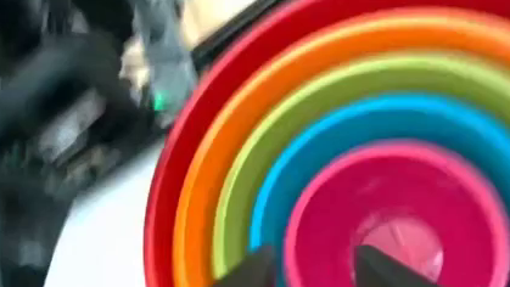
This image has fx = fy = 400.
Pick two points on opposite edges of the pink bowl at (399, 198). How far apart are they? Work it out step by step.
True span ≈ 10.9 cm
Edges: (286, 279), (502, 204)
Apparent span = √((502 − 286)² + (279 − 204)²) = 229 px
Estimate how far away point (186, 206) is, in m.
0.22
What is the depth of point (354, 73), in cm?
21.5
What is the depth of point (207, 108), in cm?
23.9
